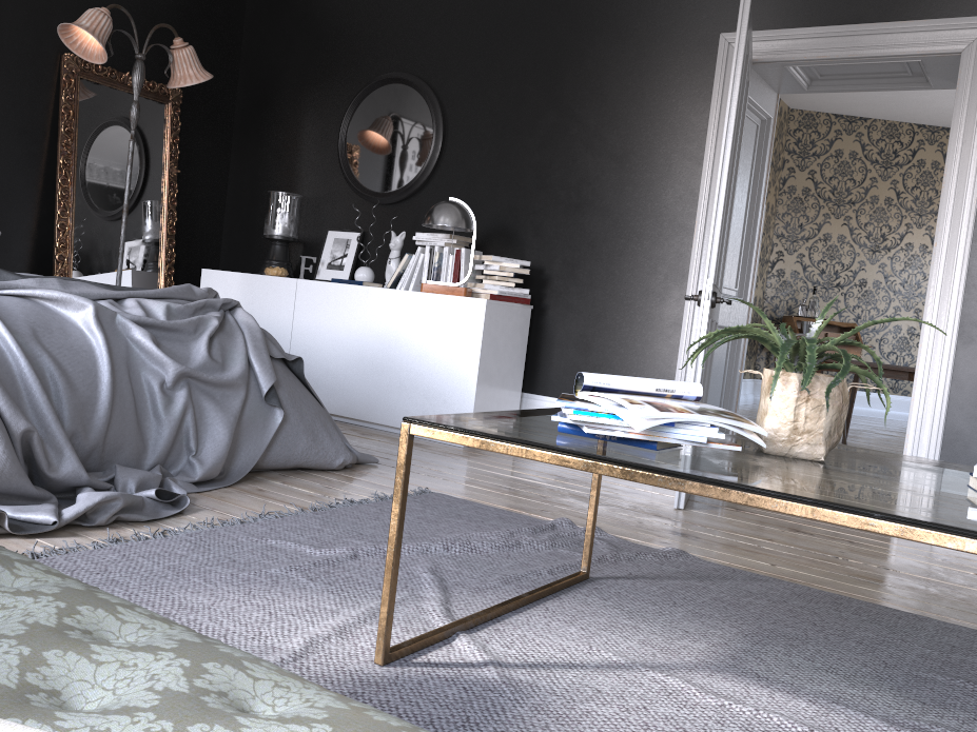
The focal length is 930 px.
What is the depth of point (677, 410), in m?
1.98
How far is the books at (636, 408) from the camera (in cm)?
206.9
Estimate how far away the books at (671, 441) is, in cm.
204.2
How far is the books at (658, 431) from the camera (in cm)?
204.9
